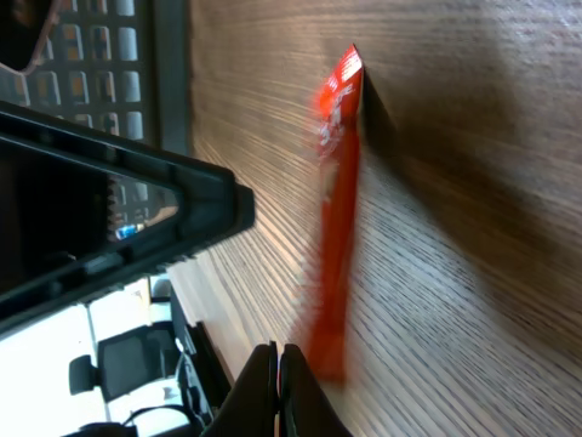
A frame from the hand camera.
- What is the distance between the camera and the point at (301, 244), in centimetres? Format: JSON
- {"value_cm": 21.6}
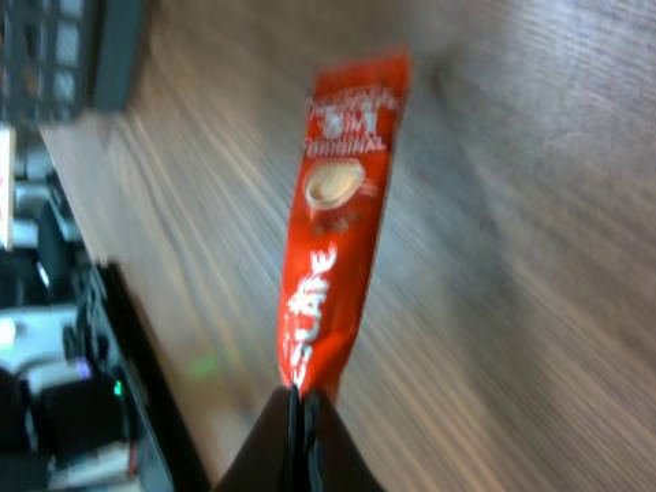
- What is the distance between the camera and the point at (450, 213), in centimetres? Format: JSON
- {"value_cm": 15.5}
